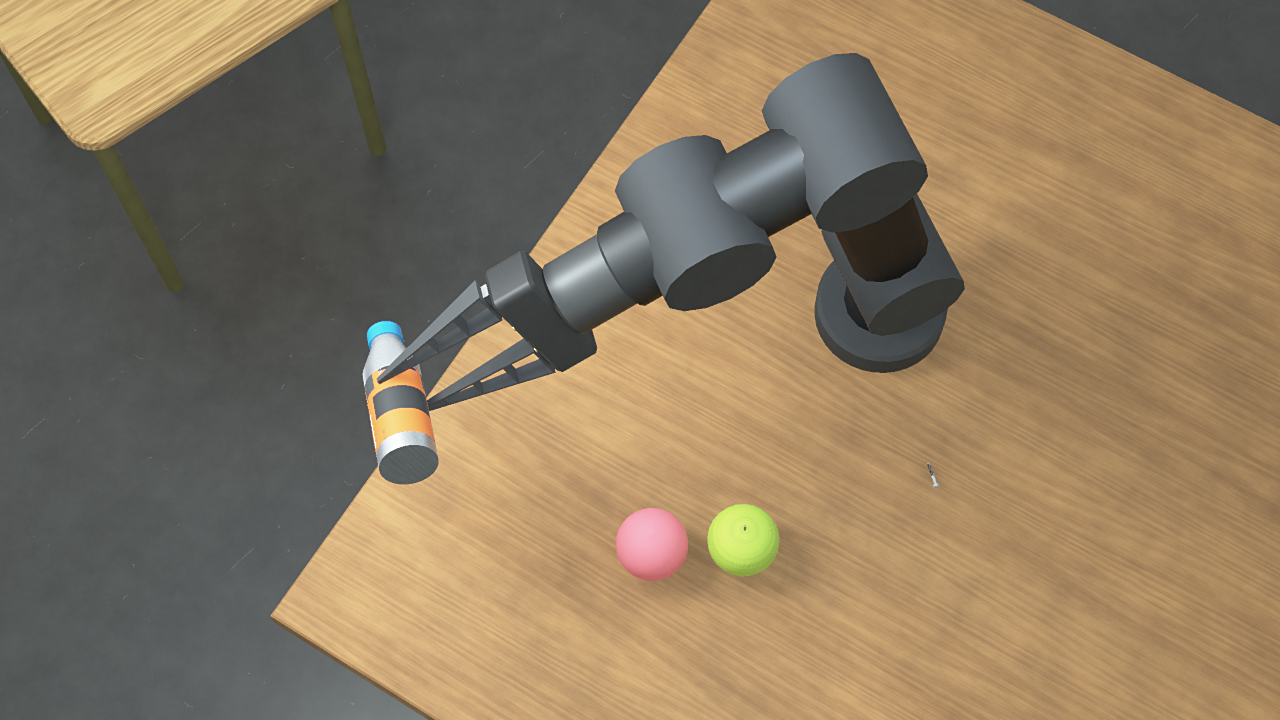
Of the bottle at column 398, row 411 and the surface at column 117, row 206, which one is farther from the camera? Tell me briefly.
It would be the surface at column 117, row 206.
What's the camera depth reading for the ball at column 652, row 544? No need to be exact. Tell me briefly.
I'd say 1.7 m.
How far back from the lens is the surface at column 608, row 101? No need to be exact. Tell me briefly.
3.0 m, roughly.
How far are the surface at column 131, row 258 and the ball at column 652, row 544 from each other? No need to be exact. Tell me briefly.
1.5 m or so.
